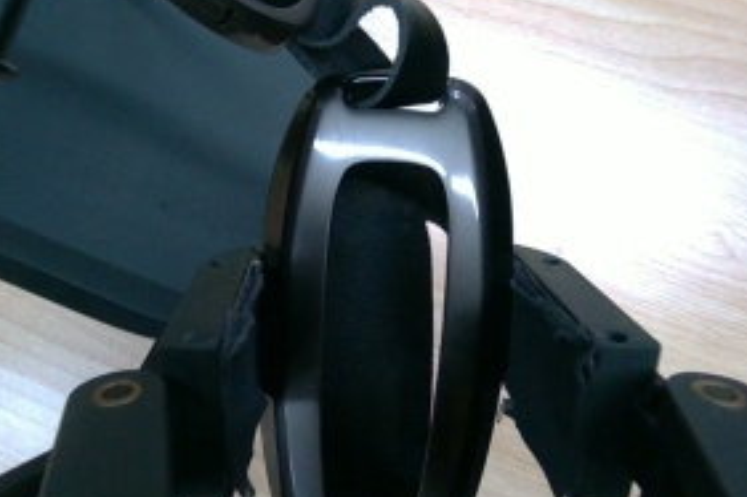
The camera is 0.26 meters above the table.
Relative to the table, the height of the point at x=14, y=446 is 0.00 meters.
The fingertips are 0.14 meters off the table.
